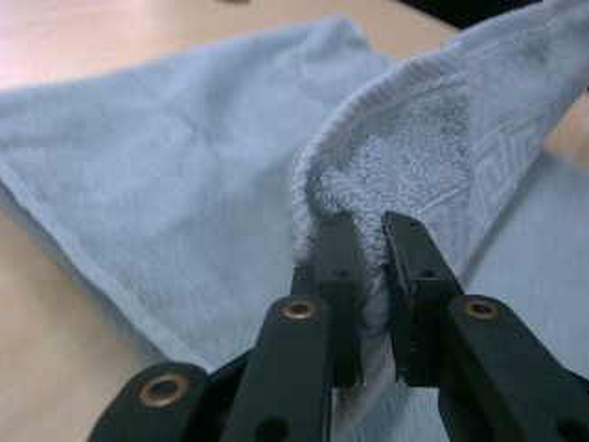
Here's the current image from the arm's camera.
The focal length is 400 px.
Input: What's the camera's distance to the terry cloth seen at (418, 146)? Give it in inches. Just the number.
Output: 6.1
Input: For this photo, is the spot at pixel (80, 61) or the spot at pixel (321, 177) closer to the camera?
Output: spot at pixel (321, 177)
Input: From the camera, how far is the spot at pixel (6, 46)? Give it in inches. Just the number.
Output: 12.5
Input: How far is the spot at pixel (264, 231) from me, looking through this camera? Give it in inches. Just the number.
Output: 8.9
Input: The spot at pixel (582, 183) is how far from the camera? Give it in inches. Just the number.
Output: 12.9
Input: Depth estimate for the spot at pixel (219, 286), please. Give it in inches. Just the number.
Output: 7.8
